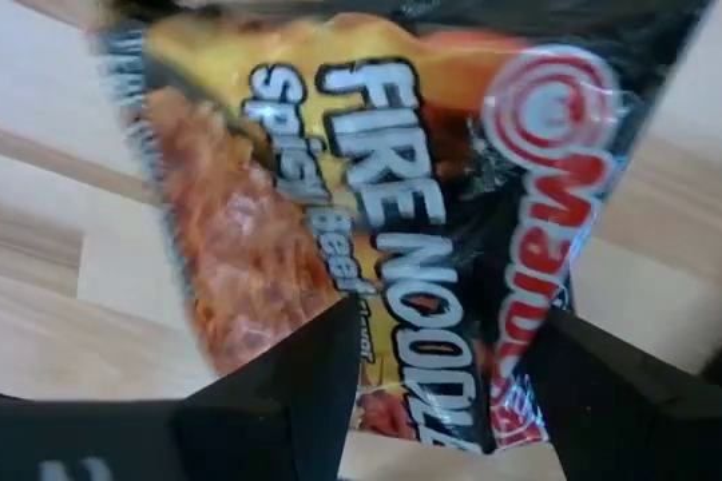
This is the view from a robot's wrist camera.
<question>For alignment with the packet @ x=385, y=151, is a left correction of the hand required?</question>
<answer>Yes.</answer>
